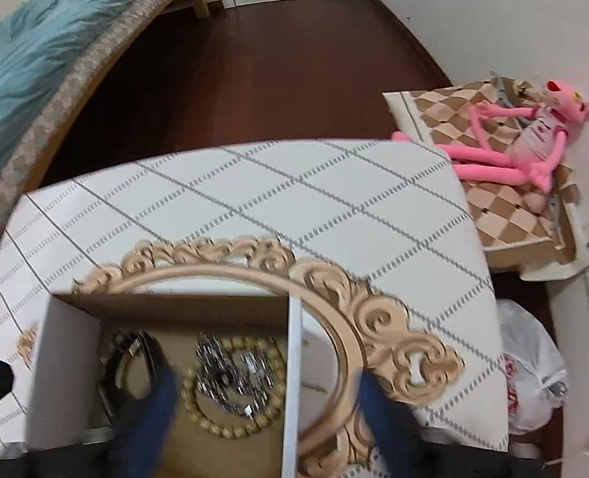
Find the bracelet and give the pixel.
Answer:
(228, 424)

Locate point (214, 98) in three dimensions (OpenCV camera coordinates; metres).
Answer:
(-0.292, -0.558, 1.127)

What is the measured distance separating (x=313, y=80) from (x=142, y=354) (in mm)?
1188

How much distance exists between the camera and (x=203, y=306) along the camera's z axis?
7.28 inches

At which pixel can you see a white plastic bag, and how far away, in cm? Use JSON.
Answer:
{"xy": [532, 372], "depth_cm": 42.0}

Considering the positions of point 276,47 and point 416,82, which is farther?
point 276,47

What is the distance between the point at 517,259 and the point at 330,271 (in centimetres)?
45.3

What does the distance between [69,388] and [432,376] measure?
27.5cm

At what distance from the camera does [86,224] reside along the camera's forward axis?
0.294 m

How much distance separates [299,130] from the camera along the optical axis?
3.256 ft

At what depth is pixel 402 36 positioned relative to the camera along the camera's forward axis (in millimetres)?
1325

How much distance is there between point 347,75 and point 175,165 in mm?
1071

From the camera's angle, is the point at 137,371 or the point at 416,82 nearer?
the point at 137,371

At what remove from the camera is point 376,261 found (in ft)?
0.815

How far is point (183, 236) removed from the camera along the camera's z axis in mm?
273

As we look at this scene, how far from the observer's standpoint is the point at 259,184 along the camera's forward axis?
29.6cm

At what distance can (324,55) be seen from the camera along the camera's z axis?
125.1 cm

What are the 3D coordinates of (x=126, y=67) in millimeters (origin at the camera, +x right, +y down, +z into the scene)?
(-888, -1005, 1414)

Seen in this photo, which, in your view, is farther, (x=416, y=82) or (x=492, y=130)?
(x=416, y=82)

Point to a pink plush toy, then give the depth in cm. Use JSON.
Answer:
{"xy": [521, 141], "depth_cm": 51.8}
